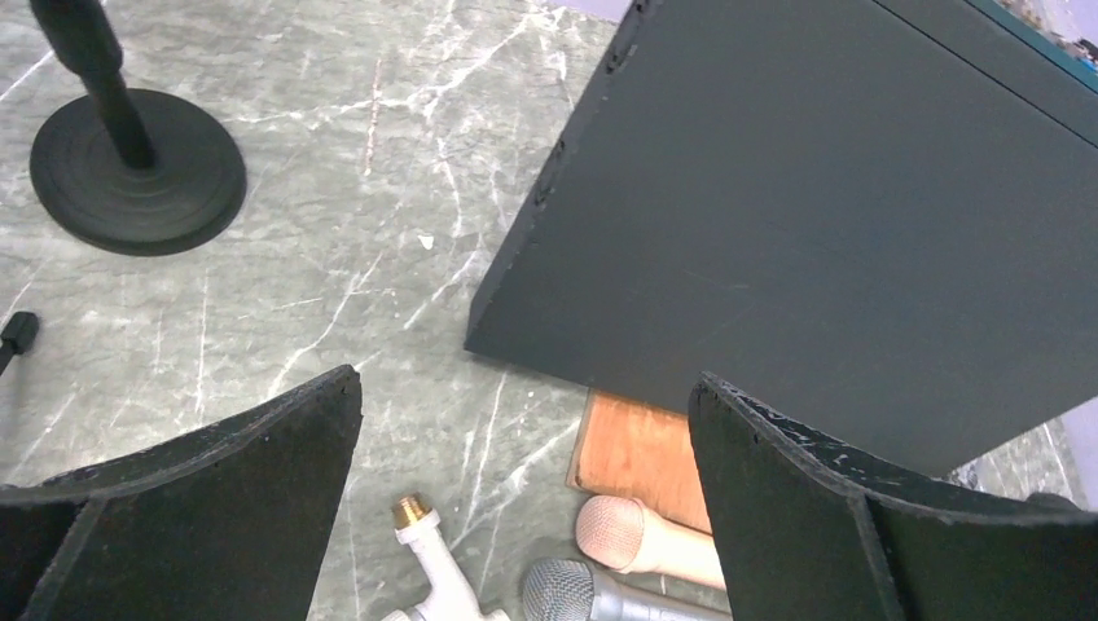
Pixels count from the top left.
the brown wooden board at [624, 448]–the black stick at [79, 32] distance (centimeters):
38
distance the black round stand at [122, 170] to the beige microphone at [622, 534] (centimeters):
38
